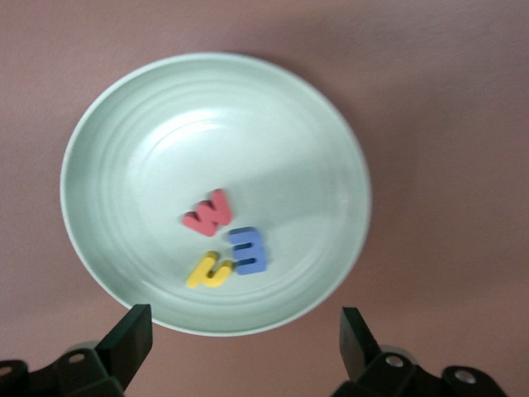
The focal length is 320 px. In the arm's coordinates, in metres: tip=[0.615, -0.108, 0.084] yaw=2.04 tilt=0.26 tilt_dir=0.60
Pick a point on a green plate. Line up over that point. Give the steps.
Green plate: pixel (195, 124)
Where the gripper would land: (249, 248)
Error right in the picture ≈ -0.031 m
Error up in the picture ≈ 0.092 m
Picture right, in the arm's axes = (cos(yaw), sin(yaw)) = (cos(2.04), sin(2.04)) = (-0.452, 0.892)
Picture up, in the arm's axes = (-sin(yaw), cos(yaw)) = (-0.892, -0.452)
Move = error right × picture right + error up × picture up = -0.031 × (-0.452, 0.892) + 0.092 × (-0.892, -0.452) = (-0.068, -0.069) m
New position = tip + move = (0.615, -0.108) + (-0.068, -0.069) = (0.547, -0.177) m
Length of the move = √((-0.068)² + (-0.069)²) = 0.097 m
Already lined up (within 0.02 m)? 0.097 ≥ 0.02, so no
